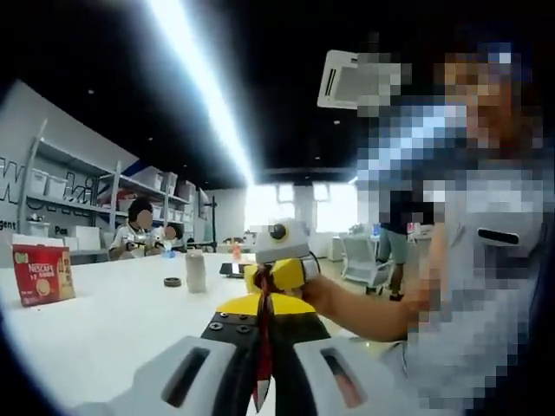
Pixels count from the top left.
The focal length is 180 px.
Could you estimate how far the surface at 195,195 is from the camera in metres? ~4.96 metres
Could you estimate how far the surface at 326,246 is from the camera in metres? ~4.78 metres
Could you estimate how far the surface at 210,125 is from the camera in metres? ~2.58 metres
Could you estimate how far the surface at 252,209 is from the camera in metres? ~5.00 metres
Could you estimate how far the surface at 248,78 is from the camera in metres? ~1.68 metres
